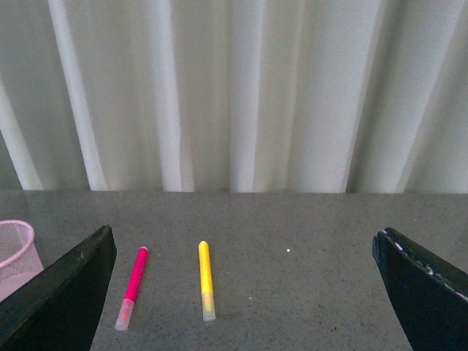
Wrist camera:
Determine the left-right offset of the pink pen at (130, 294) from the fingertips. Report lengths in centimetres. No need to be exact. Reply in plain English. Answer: Measured sideways from the fingers, the position of the pink pen at (130, 294) is 12 cm left.
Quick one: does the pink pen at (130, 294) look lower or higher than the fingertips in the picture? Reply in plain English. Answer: In the picture, the pink pen at (130, 294) appears lower than the fingertips.
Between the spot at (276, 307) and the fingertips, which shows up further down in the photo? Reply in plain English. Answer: In the photo, the spot at (276, 307) appears further down.
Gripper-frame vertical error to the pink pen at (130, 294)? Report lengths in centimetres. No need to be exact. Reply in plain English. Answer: For the arm to point straight at the pink pen at (130, 294), its up/down shift in the gripper frame is 29 cm down.
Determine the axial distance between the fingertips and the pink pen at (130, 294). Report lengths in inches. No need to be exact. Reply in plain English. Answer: The forward distance from the fingertips along the approach axis to the pink pen at (130, 294) is 8 in.
